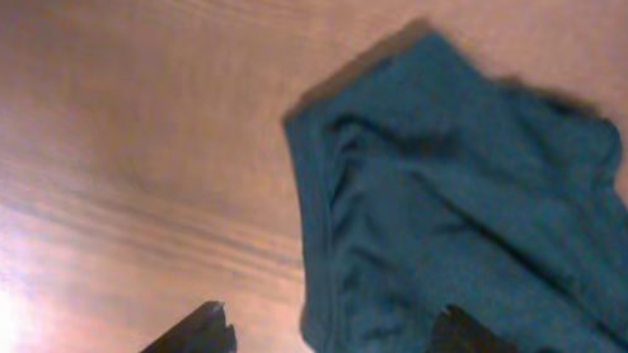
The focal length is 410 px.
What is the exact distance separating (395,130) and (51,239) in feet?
0.84

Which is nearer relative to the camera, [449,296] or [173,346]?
[173,346]

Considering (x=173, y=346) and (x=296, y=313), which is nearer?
(x=173, y=346)

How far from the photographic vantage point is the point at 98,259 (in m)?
0.30

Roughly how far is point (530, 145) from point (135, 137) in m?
0.29

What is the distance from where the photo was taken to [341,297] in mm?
301

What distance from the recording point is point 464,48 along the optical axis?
295 millimetres

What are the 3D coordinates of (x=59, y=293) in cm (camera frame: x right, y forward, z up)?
(-18.2, 30.0, -8.4)

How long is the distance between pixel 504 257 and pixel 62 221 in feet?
1.05

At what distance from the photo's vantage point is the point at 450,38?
11.60 inches

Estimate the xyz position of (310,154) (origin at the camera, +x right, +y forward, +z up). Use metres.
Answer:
(-0.002, 0.297, 0.016)

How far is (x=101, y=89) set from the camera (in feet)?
0.96

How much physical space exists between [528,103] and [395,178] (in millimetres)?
113

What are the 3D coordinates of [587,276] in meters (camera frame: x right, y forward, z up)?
(0.208, 0.303, -0.076)

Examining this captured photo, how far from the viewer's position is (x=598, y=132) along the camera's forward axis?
29.3 centimetres

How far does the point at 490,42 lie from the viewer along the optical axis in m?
0.29

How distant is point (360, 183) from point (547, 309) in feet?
0.56

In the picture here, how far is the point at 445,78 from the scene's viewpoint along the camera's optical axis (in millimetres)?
295

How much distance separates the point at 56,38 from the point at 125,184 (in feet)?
0.37

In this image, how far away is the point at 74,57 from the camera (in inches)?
11.54

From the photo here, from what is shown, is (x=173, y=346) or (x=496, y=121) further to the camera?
(x=496, y=121)
